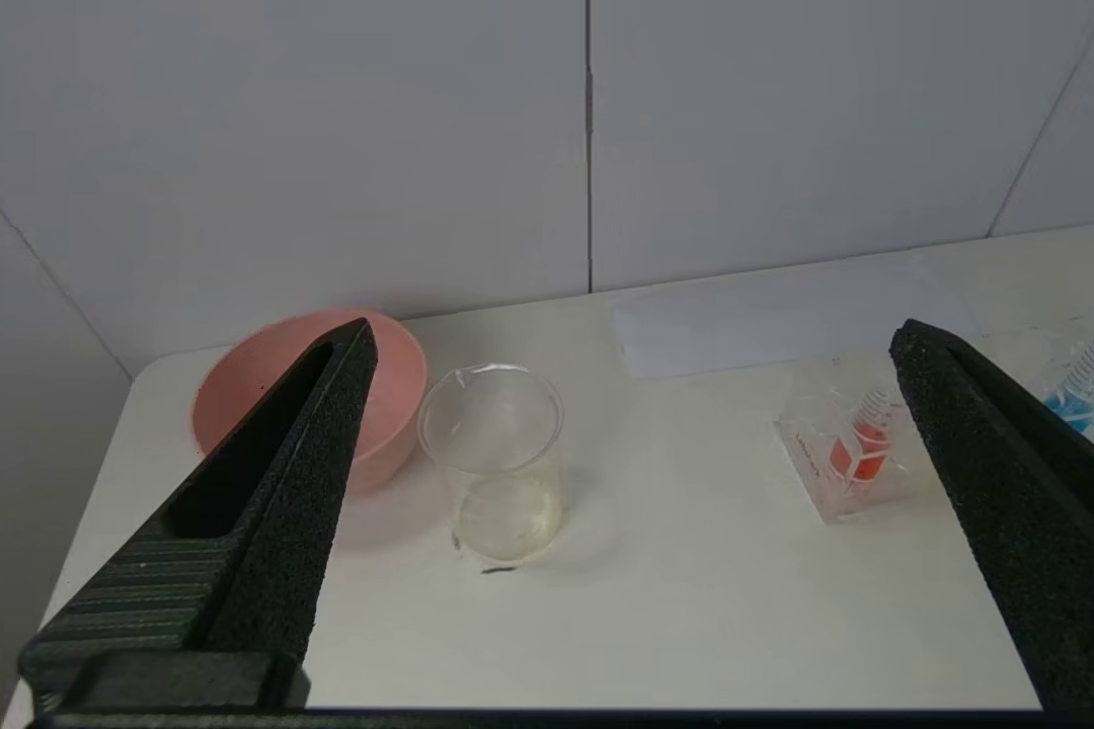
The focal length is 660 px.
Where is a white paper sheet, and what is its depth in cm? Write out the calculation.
Location: (801, 312)
Edges: (616, 336), (952, 294)
Span in the image = sqrt((952 - 616)**2 + (336 - 294)**2) = 339 px
True span ~ 30.2 cm
Depth = focal length * true span / span in the image = 660 * 30.2 / 339 = 58.8 cm
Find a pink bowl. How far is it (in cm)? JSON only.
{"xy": [251, 366], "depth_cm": 45.7}
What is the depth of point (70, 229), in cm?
44.8
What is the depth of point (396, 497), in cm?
45.9
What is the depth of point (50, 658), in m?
0.06
